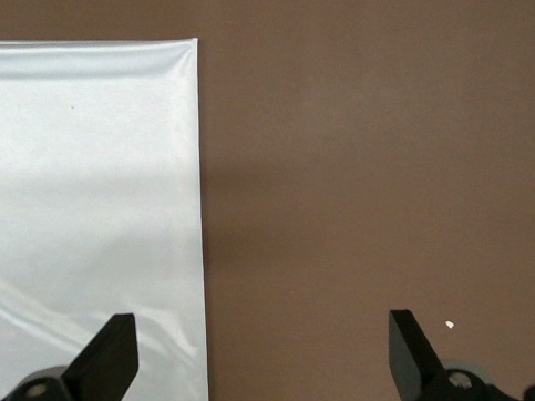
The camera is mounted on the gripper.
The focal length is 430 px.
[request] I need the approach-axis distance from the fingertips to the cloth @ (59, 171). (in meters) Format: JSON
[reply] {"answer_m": 0.351}
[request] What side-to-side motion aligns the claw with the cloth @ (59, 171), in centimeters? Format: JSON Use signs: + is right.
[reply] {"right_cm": -26.5}
